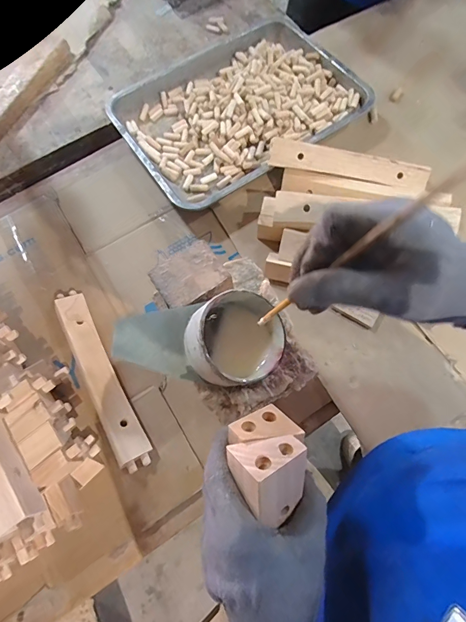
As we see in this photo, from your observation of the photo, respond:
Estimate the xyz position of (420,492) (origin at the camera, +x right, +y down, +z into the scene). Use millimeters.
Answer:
(131, 127, 255)

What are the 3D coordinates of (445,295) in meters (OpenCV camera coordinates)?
(0.121, -0.009, 0.208)

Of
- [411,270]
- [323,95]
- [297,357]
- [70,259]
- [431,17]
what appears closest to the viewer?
[411,270]

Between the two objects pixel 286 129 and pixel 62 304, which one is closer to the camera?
pixel 62 304

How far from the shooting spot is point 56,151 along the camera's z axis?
65.8 cm

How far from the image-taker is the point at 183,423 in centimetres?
49.5

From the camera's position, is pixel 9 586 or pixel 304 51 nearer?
pixel 9 586

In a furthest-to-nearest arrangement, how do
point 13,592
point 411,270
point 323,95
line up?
point 323,95 → point 13,592 → point 411,270

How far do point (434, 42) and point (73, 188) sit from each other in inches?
28.82

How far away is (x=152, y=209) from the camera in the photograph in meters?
0.61

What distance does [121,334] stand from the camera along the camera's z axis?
0.32 meters

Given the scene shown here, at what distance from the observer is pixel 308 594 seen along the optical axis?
219mm

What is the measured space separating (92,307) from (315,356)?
336 mm

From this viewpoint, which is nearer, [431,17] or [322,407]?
[322,407]

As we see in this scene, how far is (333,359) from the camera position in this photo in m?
0.50

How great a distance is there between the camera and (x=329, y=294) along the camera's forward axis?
0.735 ft

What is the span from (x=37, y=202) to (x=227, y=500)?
1.927 feet

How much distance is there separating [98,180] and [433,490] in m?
0.65

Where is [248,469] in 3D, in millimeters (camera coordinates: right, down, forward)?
(9, 96, 222)

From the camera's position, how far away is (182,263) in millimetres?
370

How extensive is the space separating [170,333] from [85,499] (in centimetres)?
26.8

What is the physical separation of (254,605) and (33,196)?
658mm

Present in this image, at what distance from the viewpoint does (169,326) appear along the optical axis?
1.114 ft
